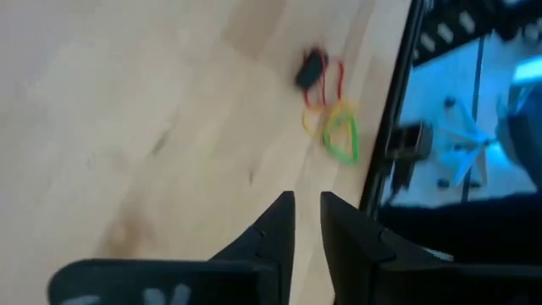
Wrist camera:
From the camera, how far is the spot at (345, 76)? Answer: 35.5 cm.
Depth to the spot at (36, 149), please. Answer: 19.3 cm.
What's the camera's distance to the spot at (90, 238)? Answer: 20.0 cm.
